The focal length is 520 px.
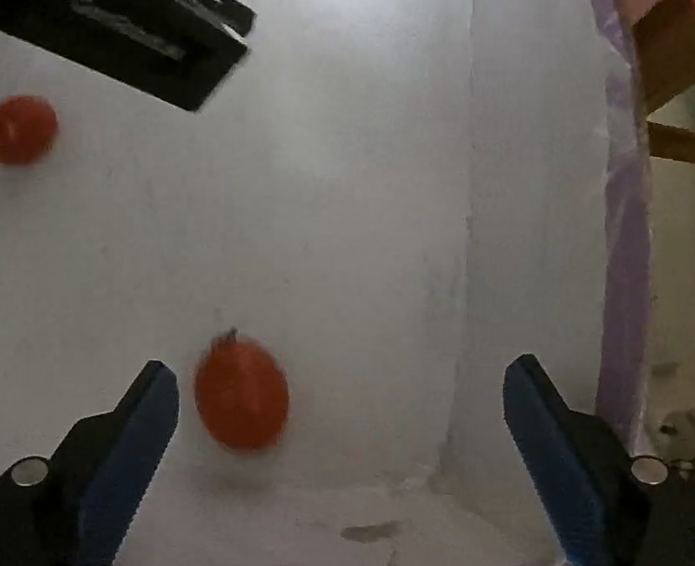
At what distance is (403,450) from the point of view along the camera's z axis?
0.198 metres

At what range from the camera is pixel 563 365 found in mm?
129

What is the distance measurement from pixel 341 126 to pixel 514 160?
84mm

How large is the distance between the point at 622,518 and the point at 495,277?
0.127 m

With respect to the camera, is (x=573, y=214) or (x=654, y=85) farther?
(x=654, y=85)

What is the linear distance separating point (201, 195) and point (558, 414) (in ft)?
0.558

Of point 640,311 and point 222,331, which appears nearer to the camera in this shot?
point 640,311

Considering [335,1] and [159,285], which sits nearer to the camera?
[159,285]

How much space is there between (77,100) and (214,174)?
84 millimetres

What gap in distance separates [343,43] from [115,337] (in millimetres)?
177

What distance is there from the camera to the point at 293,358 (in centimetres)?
20.2

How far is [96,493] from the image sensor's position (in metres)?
0.073

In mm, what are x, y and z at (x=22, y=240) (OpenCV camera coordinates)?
(-144, -16, 196)

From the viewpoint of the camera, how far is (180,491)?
17.4cm

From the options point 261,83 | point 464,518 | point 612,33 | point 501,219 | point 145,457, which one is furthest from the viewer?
point 261,83

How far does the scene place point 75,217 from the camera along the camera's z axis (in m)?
0.202

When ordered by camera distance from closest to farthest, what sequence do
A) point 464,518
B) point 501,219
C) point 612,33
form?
1. point 612,33
2. point 464,518
3. point 501,219

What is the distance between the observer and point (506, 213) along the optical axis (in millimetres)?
186

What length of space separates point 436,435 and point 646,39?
0.195 m

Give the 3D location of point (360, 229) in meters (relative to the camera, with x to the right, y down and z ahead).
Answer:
(0.006, -0.023, 0.219)

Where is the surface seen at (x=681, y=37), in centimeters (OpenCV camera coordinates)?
(13.9, -9.7, 16.2)

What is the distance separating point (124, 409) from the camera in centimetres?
9.1

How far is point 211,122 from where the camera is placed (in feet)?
0.725
